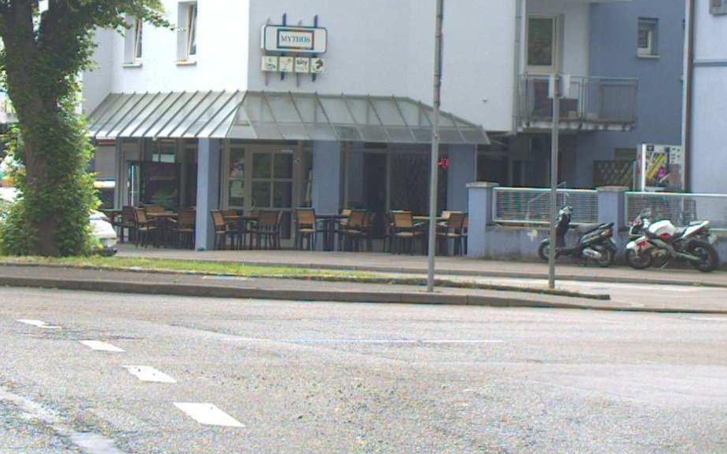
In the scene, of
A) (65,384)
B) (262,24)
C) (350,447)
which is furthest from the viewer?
(262,24)

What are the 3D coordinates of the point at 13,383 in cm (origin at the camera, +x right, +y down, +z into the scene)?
(-234, 105, 1797)

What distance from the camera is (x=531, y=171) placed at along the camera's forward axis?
61911 millimetres

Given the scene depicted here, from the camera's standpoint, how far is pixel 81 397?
16947 mm

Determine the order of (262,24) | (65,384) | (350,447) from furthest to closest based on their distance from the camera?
(262,24)
(65,384)
(350,447)

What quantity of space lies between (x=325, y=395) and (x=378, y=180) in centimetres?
4782

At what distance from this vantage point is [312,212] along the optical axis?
61.1 m

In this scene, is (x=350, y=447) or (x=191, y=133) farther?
(x=191, y=133)

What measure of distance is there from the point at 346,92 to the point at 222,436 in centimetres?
4246

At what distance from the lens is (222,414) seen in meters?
16.2

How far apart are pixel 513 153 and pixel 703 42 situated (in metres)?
5.05

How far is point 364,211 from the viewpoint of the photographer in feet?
182

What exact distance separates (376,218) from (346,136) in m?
2.78

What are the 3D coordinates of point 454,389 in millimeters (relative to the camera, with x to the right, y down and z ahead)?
(635, 1126, 18870)

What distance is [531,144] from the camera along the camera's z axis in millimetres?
61841

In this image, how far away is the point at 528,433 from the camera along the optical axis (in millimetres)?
15811

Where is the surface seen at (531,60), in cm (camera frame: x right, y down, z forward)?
(364, -360, 5858)

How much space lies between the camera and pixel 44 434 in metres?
14.8

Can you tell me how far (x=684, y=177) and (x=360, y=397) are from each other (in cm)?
3674

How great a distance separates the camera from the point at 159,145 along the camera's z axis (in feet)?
215

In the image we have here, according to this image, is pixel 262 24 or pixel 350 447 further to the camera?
pixel 262 24

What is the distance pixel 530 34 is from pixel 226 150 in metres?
7.03
